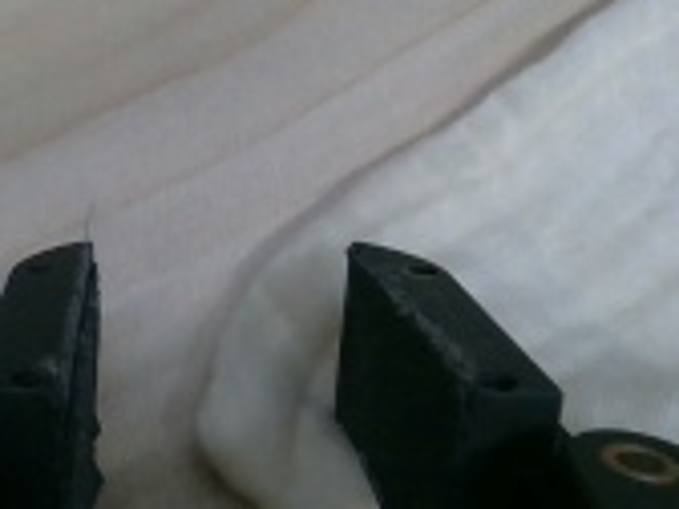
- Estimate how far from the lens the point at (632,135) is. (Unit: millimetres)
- 138 millimetres
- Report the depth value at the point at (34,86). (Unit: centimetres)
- 12.1 centimetres
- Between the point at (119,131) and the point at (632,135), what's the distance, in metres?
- 0.074 metres
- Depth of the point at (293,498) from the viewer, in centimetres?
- 10.8 centimetres
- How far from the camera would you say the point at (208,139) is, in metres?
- 0.124 metres
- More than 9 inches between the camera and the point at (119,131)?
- No
